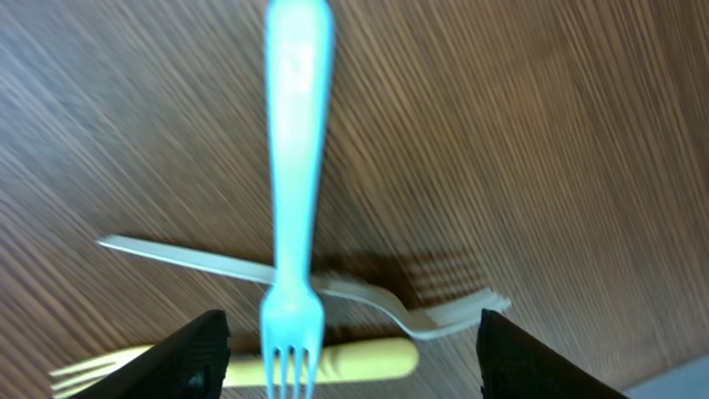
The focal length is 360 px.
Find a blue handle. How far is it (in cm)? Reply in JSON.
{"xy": [299, 18], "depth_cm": 11.8}
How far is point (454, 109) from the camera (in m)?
0.14
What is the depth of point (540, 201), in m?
0.16
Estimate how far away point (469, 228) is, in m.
0.16
